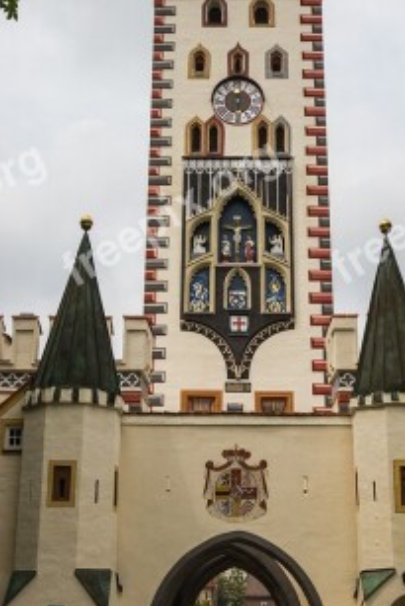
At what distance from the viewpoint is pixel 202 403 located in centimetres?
3093

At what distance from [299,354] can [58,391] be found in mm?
8684

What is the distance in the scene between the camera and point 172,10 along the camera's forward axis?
36399 millimetres

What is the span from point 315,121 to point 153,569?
629 inches

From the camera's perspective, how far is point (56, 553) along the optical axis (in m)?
24.1

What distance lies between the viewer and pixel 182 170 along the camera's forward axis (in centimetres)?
3376

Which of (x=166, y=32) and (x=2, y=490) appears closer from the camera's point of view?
(x=2, y=490)

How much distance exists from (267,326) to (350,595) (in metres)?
9.12

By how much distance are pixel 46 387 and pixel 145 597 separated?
5456mm

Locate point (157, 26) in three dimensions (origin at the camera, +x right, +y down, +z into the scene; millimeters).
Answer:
(-1561, -9508, 36203)

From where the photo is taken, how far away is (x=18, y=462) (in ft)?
86.0

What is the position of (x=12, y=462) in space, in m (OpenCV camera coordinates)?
(-4.65, 3.92, 26.19)

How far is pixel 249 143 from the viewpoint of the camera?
34049mm

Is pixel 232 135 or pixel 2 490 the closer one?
pixel 2 490

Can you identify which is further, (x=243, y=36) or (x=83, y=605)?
(x=243, y=36)

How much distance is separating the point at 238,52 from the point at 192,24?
6.52 ft

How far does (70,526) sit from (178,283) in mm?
10000

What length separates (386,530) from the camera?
2449 cm

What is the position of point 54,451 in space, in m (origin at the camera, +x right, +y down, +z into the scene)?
(-3.46, 3.46, 24.91)

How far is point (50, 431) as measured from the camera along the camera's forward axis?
25075mm

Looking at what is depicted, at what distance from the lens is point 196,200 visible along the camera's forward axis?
33341mm
